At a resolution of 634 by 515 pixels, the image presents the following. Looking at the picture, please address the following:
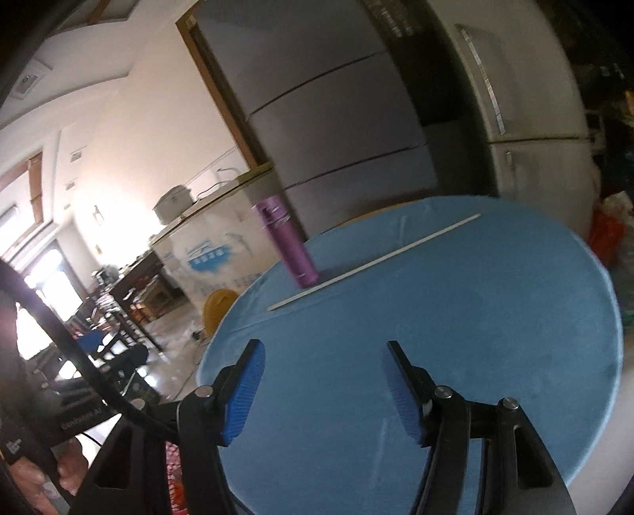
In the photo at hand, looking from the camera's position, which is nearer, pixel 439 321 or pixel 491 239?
pixel 439 321

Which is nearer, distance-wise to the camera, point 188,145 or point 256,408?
point 256,408

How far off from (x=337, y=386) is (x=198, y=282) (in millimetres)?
1538

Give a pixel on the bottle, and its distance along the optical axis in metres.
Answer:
(287, 246), 0.522 metres

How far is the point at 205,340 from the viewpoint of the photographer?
176.7 centimetres

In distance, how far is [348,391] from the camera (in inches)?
12.03

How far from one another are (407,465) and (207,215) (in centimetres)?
133.7

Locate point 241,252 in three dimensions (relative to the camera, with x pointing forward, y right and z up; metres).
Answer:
(1.277, -0.438, 0.150)

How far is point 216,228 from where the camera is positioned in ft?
4.014

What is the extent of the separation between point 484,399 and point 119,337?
281.0 centimetres

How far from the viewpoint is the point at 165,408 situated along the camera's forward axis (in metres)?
0.070

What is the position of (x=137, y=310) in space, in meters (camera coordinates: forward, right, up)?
(2.646, -2.558, -0.434)

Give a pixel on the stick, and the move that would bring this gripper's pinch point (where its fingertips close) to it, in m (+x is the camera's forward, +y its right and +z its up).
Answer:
(375, 262), offset (0.402, 0.118, 0.075)

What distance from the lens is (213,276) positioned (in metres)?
1.481

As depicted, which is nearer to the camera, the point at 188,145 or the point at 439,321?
the point at 439,321

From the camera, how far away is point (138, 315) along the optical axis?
8.776 feet

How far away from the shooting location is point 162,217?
133.3cm

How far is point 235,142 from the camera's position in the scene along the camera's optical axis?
1.504 meters

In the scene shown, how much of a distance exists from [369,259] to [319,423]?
14.93 inches
